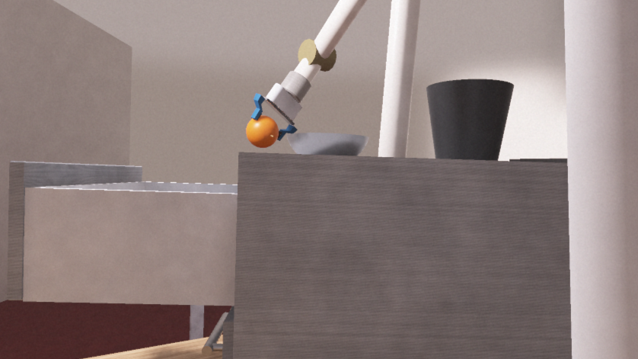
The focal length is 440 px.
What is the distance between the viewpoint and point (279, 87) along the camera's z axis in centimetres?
101.9

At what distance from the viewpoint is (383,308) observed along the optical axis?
14.41 inches

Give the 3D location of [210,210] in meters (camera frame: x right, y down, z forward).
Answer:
(-0.093, 0.027, 0.379)

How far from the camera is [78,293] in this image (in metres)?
0.376

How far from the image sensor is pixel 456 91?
1.437 feet

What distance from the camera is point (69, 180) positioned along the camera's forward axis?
17.47 inches

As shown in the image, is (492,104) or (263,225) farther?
(492,104)

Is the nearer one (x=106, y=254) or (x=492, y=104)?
(x=106, y=254)

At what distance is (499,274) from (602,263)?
7.55 inches

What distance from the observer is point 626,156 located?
0.177m

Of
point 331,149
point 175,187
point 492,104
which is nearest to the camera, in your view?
point 492,104

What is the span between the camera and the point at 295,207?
0.363m

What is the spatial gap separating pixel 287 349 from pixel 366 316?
0.233 ft

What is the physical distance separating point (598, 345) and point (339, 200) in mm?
211

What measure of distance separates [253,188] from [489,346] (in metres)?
0.237

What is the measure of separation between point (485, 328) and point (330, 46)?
78.2cm

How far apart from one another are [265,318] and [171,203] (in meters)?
0.126

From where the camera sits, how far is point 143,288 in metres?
0.378

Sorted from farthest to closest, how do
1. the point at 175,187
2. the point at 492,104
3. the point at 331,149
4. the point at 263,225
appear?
the point at 175,187 > the point at 331,149 > the point at 492,104 > the point at 263,225

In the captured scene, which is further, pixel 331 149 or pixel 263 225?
pixel 331 149

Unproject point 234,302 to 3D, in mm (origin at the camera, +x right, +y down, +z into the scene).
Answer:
(-73, 106, 380)

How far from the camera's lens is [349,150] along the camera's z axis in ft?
1.746

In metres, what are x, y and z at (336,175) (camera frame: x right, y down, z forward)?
(0.015, -0.003, 0.363)
